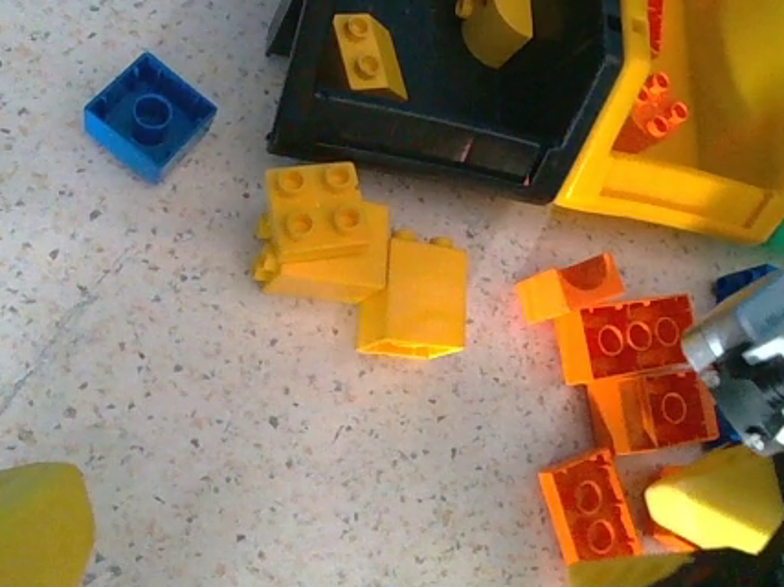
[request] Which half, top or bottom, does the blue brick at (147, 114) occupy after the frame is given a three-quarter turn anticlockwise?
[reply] top
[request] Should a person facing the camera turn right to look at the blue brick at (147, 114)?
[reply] yes
